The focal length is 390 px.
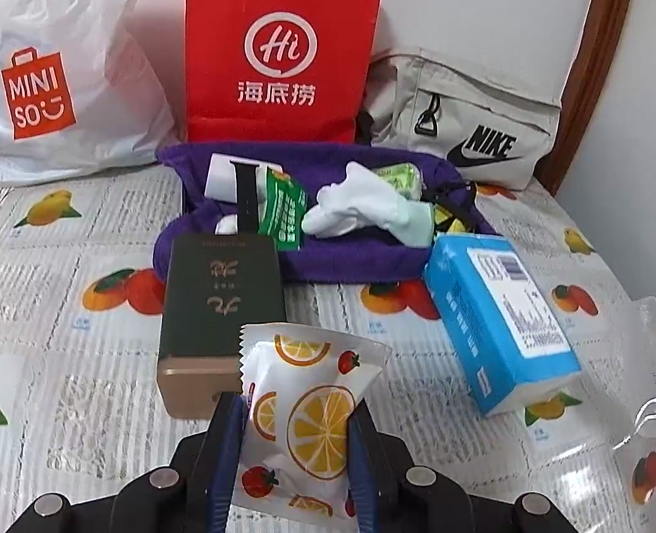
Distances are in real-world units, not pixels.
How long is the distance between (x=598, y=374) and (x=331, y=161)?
1.350 feet

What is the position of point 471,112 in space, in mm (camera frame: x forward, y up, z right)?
(504, 224, 209)

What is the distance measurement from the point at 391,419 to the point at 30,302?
318 millimetres

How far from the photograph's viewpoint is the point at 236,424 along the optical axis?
0.338 ft

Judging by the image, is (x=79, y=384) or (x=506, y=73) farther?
(x=506, y=73)

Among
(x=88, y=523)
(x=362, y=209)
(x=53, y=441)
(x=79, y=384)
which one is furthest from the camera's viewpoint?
(x=362, y=209)

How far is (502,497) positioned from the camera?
9.03 inches

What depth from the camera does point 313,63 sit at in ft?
1.423

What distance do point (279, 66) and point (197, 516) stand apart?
0.472m

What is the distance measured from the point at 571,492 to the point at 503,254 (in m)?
0.226

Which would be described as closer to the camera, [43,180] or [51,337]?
[51,337]

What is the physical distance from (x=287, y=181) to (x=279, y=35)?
186mm

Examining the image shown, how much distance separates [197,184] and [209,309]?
0.192m

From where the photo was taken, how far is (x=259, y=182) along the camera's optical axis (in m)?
0.391

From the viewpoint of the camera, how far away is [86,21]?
0.896ft

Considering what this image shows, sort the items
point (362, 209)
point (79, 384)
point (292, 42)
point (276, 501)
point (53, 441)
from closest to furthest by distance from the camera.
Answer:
point (276, 501), point (53, 441), point (79, 384), point (362, 209), point (292, 42)

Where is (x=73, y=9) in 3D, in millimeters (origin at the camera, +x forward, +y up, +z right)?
(259, 265, -238)

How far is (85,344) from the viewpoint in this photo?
253mm

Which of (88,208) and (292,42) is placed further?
(292,42)

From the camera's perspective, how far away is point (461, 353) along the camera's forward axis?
0.313 meters

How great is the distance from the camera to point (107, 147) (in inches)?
15.13

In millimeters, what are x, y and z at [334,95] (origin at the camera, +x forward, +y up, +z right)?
(469, 222, 12)

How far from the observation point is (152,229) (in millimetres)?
361
